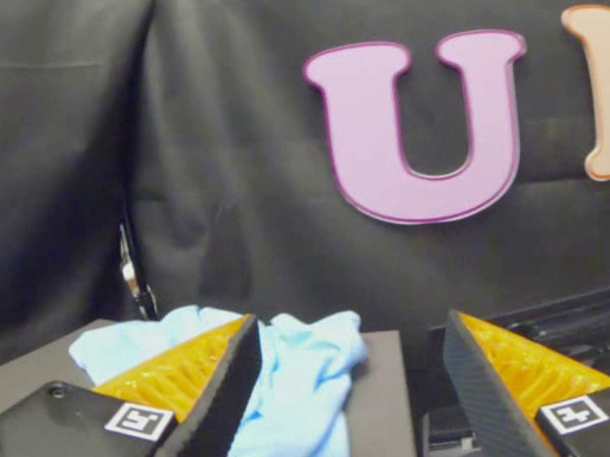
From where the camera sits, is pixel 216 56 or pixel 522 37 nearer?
pixel 522 37

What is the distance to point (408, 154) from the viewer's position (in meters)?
0.53

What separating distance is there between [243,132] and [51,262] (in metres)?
0.37

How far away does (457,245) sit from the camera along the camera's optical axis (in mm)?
548

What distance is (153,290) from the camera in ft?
2.02

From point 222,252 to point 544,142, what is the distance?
1.763 feet

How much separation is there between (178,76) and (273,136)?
8.27 inches

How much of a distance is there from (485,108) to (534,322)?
1.131 ft

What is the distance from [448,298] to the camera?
0.57m

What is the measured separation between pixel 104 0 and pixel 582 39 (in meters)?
0.77

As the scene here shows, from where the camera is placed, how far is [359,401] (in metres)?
0.27

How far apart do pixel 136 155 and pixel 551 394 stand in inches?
25.69

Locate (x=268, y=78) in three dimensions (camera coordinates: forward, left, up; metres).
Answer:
(0.557, 0.063, 0.262)

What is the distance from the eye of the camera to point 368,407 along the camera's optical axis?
10.07 inches

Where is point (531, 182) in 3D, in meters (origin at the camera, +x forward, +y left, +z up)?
(0.498, -0.330, 0.067)

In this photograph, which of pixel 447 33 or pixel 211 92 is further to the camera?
pixel 211 92

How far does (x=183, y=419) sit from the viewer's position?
0.08 meters

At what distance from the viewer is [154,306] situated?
61.6 cm

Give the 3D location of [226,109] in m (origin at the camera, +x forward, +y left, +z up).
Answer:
(0.583, 0.129, 0.211)

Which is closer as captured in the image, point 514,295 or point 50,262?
point 50,262

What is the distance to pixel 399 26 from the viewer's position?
0.48 metres
